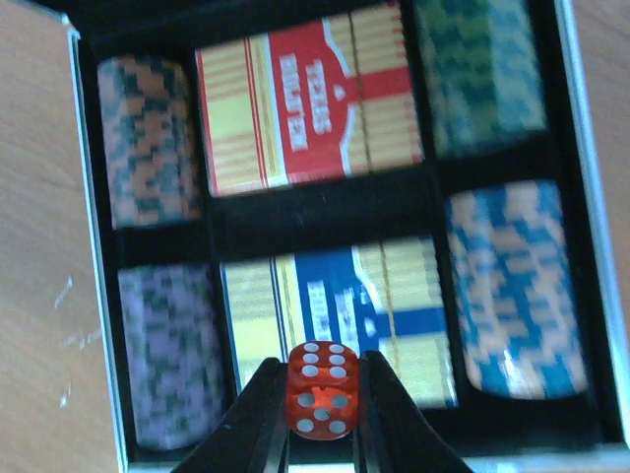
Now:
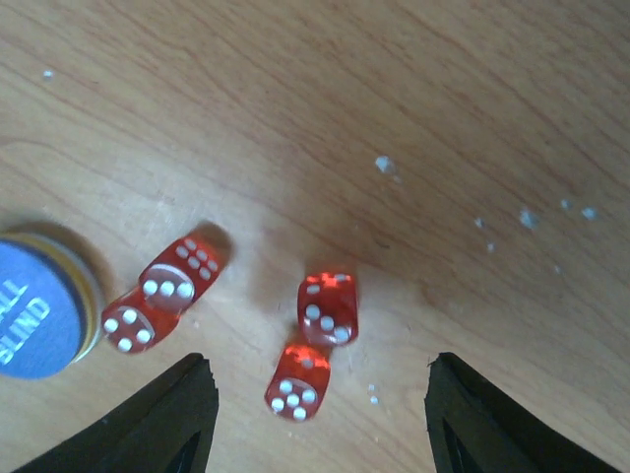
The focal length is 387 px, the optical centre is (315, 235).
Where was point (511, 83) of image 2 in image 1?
out of view
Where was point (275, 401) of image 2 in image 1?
out of view
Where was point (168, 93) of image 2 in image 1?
out of view
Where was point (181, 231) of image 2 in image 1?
out of view
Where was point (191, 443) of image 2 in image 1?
on the gripper
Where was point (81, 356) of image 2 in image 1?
out of view
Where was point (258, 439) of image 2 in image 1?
out of view
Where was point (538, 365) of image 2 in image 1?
out of view
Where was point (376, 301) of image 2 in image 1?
out of view
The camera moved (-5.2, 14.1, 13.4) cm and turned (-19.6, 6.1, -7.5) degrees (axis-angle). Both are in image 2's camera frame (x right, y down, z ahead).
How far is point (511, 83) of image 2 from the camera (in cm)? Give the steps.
In image 1: out of view, so can't triangulate
Depth ≈ 9.3 cm
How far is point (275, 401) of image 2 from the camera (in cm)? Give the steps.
In image 1: out of view, so can't triangulate
Depth ≈ 11.0 cm
